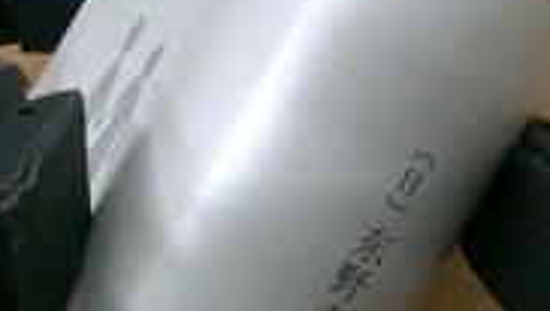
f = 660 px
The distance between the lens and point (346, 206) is 72 mm.
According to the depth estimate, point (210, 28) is 86 mm from the camera.
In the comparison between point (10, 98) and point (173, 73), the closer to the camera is point (173, 73).
